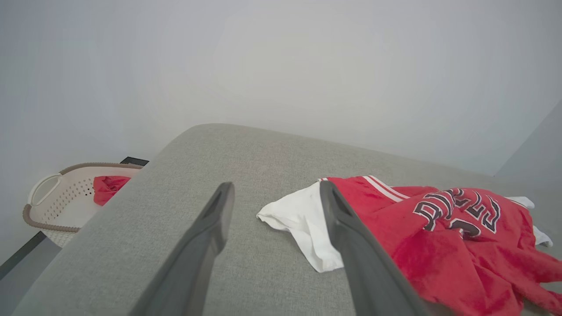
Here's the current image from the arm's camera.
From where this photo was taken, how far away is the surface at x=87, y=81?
The surface at x=87, y=81 sits about 0.646 m away.
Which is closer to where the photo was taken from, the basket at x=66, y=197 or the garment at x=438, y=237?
The closer one is the garment.
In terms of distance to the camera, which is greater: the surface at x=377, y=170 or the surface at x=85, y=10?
The surface at x=85, y=10 is the more distant one.
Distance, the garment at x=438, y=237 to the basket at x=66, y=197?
0.920 m or so.
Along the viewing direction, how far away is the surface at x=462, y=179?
The camera is 0.454 m from the surface at x=462, y=179.
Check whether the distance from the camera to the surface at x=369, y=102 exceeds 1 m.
No
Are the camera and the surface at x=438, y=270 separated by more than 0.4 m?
No
